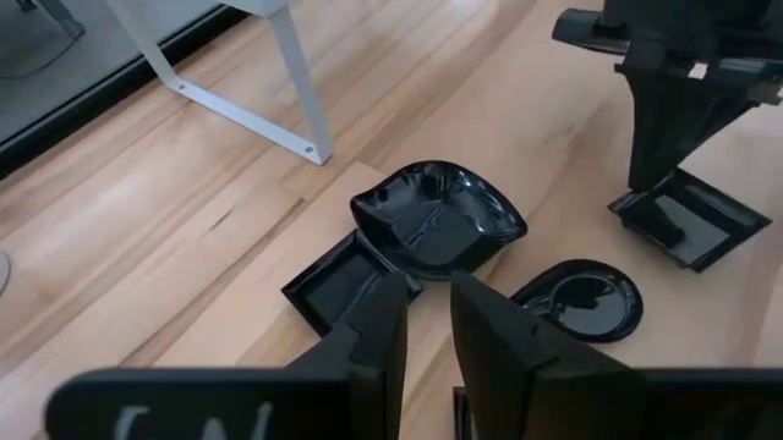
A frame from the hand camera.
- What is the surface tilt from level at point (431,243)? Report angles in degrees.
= 6
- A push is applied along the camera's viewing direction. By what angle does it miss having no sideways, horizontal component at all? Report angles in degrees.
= 34
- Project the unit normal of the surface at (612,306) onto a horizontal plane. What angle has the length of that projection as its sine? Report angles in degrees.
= 1
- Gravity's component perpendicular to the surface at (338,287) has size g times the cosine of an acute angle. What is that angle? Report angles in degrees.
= 2
